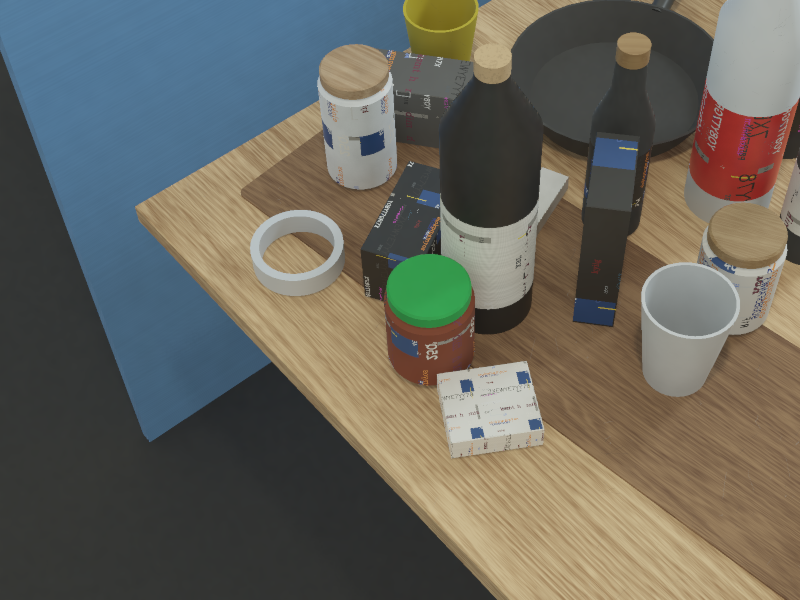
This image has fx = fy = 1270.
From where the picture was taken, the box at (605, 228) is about 1.1 meters away.
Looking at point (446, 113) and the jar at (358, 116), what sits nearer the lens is point (446, 113).
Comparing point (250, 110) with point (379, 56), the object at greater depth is point (250, 110).
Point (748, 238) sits 1.1 meters from the camera.
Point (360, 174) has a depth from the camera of 1.3 meters.
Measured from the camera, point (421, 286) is 1.1 meters away.
